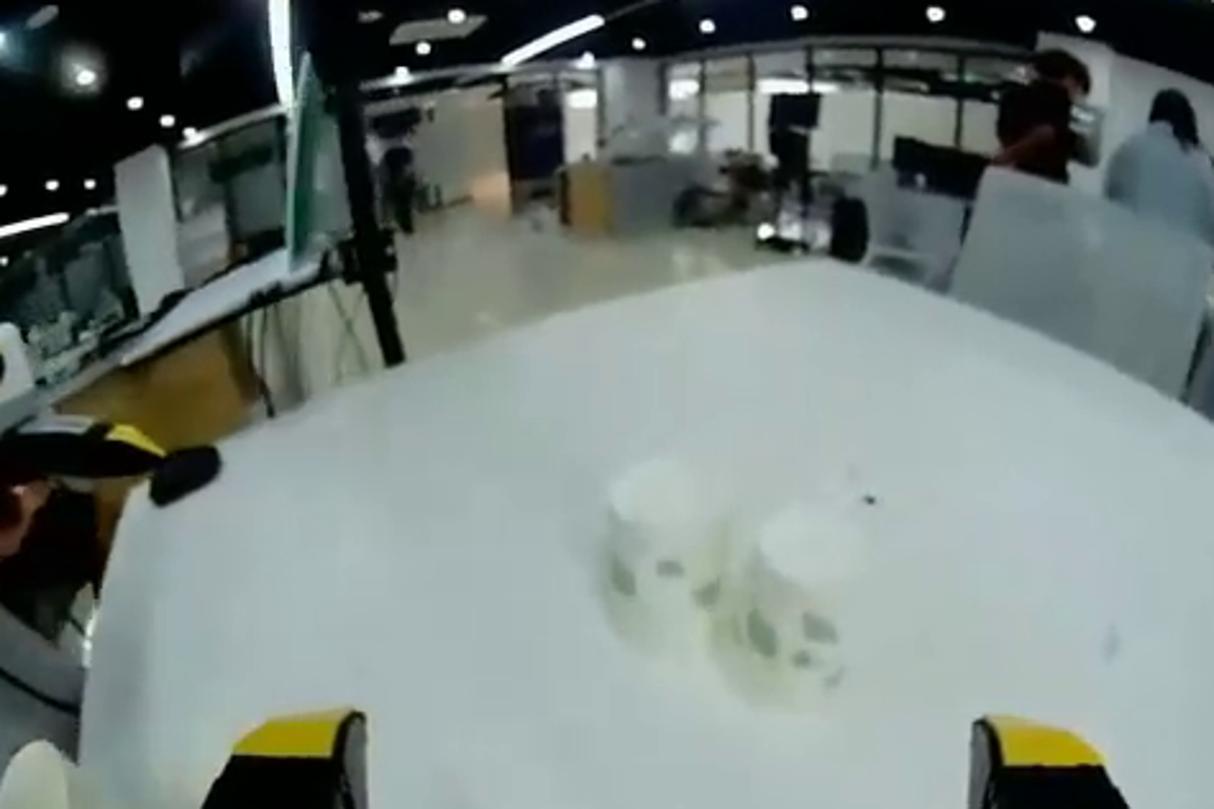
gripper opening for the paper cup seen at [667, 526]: 5.4 centimeters.
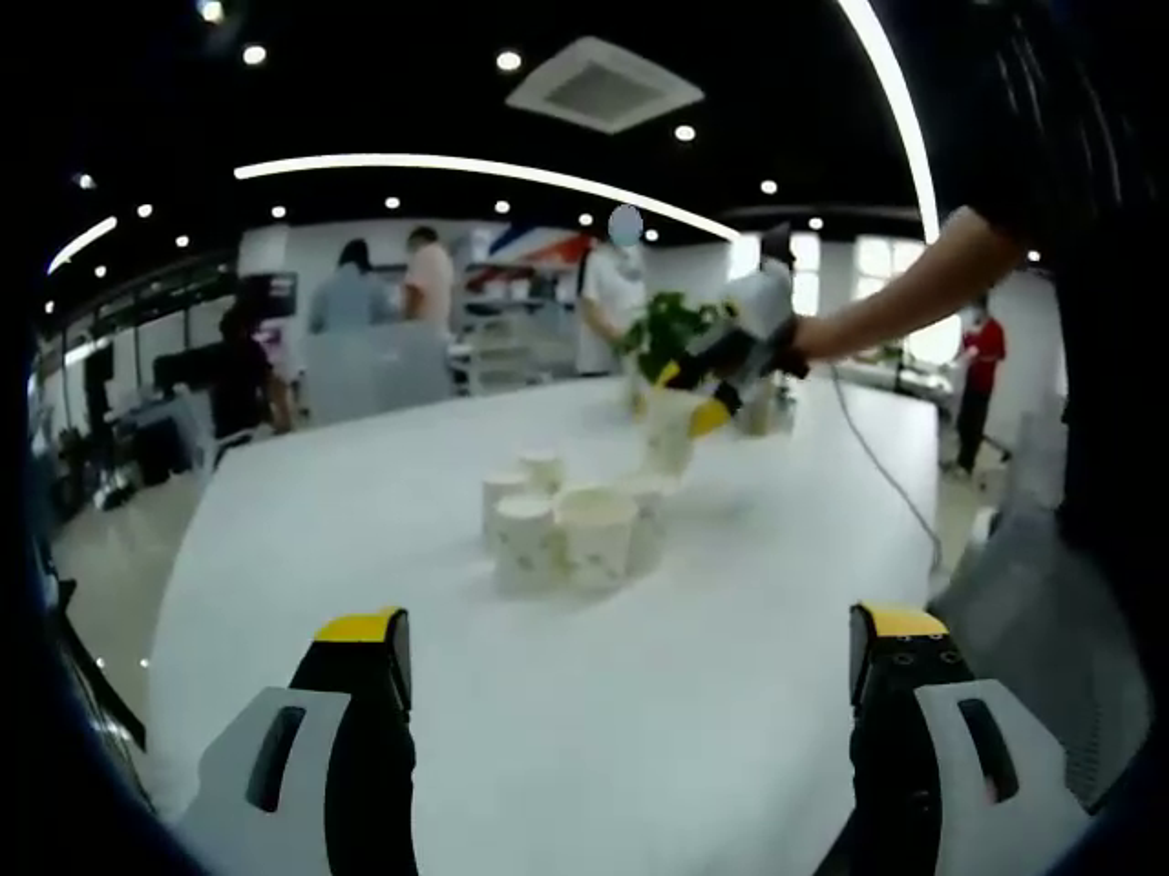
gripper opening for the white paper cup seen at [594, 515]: 6.1 centimeters.
